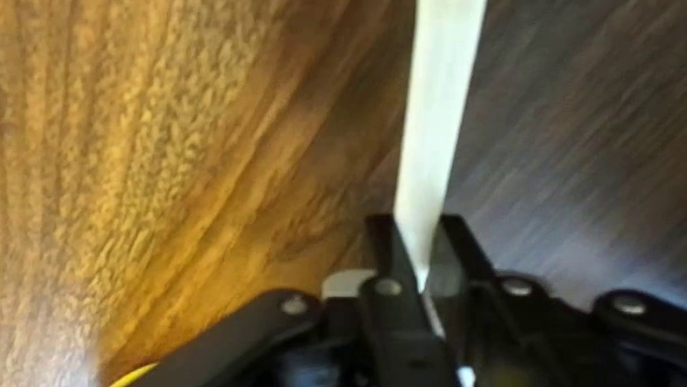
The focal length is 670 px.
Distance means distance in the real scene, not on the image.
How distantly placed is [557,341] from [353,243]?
101 millimetres

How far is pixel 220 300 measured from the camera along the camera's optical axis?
0.712 feet

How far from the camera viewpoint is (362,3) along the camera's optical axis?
159 mm

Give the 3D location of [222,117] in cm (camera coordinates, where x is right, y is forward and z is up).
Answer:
(-3.2, 17.7, 2.0)

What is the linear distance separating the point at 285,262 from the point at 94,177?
63 millimetres

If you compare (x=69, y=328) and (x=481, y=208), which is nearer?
(x=481, y=208)

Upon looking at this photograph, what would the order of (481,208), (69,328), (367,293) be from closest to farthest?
(367,293) < (481,208) < (69,328)

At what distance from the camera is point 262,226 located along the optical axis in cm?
19.9

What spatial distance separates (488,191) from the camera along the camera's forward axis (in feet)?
0.63

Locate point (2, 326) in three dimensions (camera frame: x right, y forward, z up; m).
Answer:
(-0.119, 0.225, -0.046)

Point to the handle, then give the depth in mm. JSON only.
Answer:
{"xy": [439, 69], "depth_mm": 146}

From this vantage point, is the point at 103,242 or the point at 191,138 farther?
the point at 103,242

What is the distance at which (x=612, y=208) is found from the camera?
0.643ft

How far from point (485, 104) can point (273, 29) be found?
0.06 m

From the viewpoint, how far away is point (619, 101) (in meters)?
0.18

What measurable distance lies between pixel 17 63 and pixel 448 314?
12.4cm

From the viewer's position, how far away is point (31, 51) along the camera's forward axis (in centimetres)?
16.5

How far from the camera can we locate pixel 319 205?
0.20m
